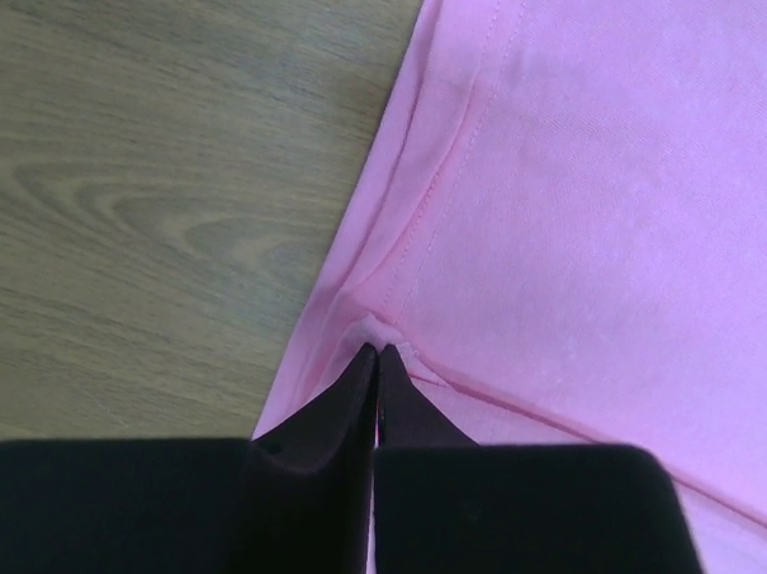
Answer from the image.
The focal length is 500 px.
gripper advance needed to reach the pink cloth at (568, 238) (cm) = 2.9
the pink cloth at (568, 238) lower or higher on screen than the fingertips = higher
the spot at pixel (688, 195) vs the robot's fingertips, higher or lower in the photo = higher
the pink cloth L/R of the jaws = right
